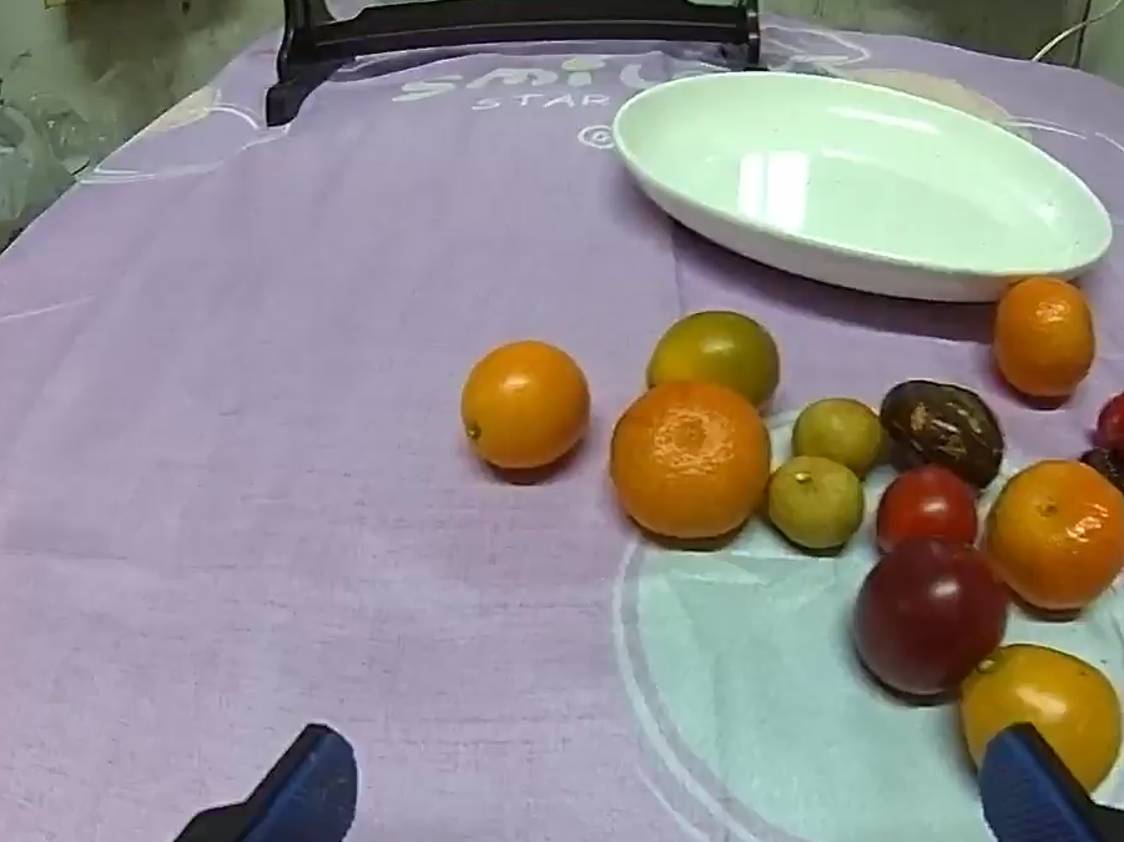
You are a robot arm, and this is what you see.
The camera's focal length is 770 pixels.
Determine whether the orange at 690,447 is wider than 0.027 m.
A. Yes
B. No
A.
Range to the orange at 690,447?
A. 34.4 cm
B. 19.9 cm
B.
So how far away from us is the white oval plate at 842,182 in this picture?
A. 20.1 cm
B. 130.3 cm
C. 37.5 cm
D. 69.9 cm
C.
